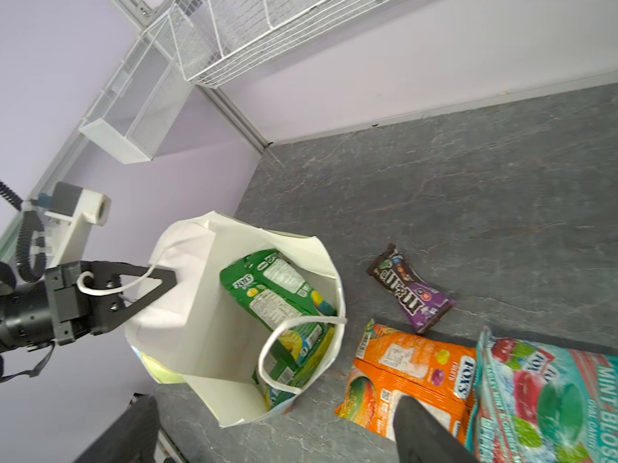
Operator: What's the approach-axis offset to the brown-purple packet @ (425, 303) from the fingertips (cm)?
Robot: 25.5 cm
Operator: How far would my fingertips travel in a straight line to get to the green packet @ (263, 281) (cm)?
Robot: 24.4 cm
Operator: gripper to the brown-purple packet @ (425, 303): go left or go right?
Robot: right
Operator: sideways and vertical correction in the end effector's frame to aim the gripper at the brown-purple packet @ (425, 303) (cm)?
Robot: 19.7 cm to the right and 14.9 cm down
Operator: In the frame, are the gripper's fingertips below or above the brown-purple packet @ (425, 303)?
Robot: below
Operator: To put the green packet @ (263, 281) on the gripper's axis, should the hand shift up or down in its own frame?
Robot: down
